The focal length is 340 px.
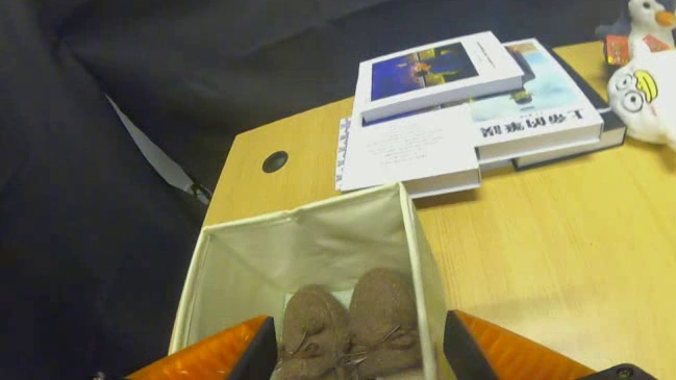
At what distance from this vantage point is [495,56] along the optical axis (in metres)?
0.422

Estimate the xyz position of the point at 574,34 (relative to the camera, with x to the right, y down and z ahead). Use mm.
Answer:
(527, -407, 559)

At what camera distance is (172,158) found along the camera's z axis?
0.972 metres

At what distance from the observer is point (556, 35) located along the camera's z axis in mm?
576

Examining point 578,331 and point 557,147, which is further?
point 557,147

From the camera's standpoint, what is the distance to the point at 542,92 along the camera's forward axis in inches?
14.84

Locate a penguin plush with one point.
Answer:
(648, 19)

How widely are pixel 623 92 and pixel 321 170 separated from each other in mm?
492

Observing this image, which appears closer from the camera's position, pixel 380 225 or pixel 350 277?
pixel 380 225

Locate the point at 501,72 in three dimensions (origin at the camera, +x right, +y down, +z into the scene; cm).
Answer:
(21.5, -18.0, 39.3)

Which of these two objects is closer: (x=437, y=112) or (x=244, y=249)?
(x=244, y=249)

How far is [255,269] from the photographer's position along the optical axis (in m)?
0.353

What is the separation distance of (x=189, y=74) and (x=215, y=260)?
24.76 inches

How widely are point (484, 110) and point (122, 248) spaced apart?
33.82 inches

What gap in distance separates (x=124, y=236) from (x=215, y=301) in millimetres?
638

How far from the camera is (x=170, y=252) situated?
34.67 inches

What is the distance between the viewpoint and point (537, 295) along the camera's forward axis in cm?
28.8

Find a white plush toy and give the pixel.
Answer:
(667, 102)

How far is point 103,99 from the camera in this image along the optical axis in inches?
29.25

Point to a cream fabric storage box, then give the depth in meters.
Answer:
(225, 271), 0.313 meters
